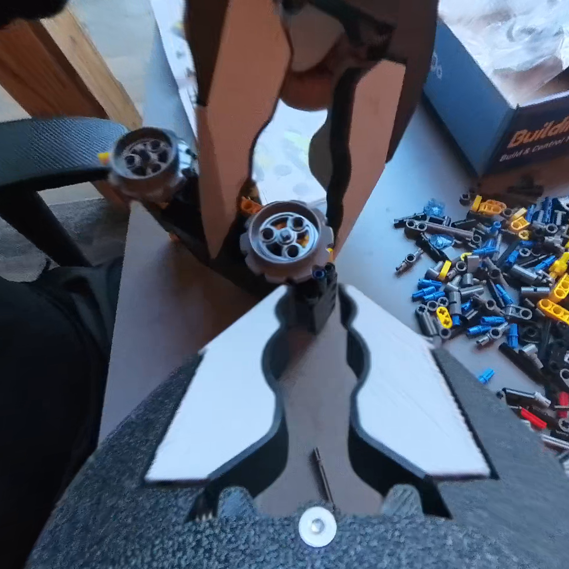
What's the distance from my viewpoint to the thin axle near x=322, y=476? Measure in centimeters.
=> 17.3
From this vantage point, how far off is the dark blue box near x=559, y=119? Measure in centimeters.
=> 21.0
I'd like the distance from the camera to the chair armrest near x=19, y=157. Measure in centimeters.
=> 37.8
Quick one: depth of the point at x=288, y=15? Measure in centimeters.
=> 14.9
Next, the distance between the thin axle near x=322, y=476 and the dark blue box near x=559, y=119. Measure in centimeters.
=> 27.7
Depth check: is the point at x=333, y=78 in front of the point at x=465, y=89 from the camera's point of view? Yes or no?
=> Yes
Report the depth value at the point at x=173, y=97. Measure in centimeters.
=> 35.7
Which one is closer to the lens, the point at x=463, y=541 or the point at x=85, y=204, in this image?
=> point at x=463, y=541
